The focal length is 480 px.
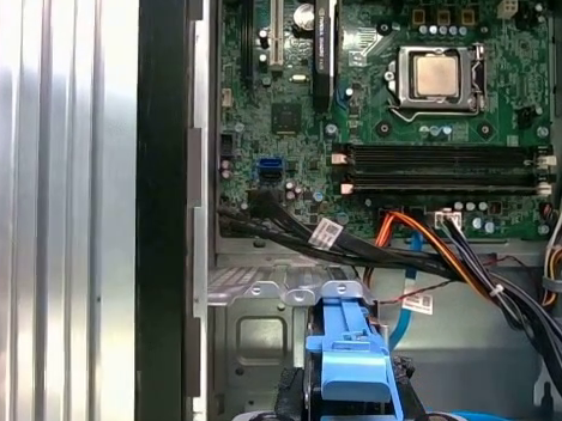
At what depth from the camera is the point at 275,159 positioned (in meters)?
0.34

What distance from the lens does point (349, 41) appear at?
0.34 metres

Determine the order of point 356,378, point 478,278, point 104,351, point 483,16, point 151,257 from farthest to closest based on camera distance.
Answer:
point 104,351 → point 483,16 → point 478,278 → point 151,257 → point 356,378

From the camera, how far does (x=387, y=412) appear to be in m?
0.13

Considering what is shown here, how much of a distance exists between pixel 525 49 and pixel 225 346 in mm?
313

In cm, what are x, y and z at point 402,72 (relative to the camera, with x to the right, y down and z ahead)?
(8.8, -10.0, 33.7)

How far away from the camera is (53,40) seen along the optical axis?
37.0 centimetres

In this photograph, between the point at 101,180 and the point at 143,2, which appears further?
the point at 101,180

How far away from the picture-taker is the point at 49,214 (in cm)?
37.0

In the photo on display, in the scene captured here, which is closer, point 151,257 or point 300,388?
point 300,388

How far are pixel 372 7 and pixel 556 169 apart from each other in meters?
0.18

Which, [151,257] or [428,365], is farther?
[428,365]

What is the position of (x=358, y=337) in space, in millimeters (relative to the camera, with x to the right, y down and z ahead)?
(26, 42, 155)

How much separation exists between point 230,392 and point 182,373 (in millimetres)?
179

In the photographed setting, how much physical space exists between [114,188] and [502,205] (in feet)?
0.95

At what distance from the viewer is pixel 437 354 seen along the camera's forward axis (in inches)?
13.98

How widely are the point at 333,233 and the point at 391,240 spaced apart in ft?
0.23

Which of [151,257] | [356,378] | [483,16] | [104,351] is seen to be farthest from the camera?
[104,351]

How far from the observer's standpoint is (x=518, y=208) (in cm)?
33.7

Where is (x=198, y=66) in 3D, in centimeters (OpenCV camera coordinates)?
(-3.3, -5.9, 19.5)

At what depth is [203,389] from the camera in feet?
0.64

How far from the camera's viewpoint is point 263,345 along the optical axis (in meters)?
0.36

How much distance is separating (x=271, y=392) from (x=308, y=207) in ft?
0.46
